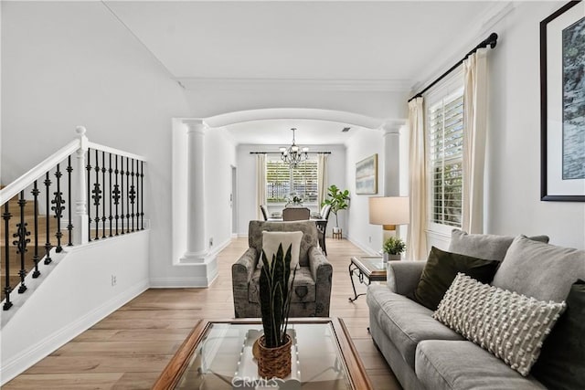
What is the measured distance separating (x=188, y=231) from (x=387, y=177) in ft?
9.02

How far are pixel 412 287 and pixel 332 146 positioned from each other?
7.00 meters

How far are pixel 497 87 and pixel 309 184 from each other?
6725 mm

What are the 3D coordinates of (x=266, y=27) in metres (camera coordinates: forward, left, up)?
(2.80, 0.23, 1.48)

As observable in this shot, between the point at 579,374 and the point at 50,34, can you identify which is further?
the point at 50,34

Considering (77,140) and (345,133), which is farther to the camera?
(345,133)

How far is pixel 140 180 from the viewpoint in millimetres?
3994

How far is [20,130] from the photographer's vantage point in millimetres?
4180

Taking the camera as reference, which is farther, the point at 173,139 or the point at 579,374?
the point at 173,139

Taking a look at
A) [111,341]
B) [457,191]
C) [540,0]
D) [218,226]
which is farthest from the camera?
[218,226]

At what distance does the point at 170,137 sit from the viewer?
4.06 m

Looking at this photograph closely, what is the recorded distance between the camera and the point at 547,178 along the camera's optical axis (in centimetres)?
201

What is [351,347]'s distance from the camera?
63.6 inches

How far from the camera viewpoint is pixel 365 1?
2.43m

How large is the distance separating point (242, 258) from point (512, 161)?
2.32 meters

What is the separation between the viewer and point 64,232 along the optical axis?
380 centimetres

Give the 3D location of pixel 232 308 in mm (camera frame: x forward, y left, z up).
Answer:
(3342, 633, -1199)

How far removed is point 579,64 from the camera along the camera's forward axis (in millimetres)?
1764

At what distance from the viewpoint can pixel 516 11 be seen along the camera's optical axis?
90.6 inches

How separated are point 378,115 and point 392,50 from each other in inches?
41.3

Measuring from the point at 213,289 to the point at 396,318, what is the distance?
2.72 m

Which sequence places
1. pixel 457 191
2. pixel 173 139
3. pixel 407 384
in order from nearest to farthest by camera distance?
pixel 407 384 → pixel 457 191 → pixel 173 139

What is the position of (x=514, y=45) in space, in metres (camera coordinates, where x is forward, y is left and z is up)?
(2.32, -1.63, 1.10)
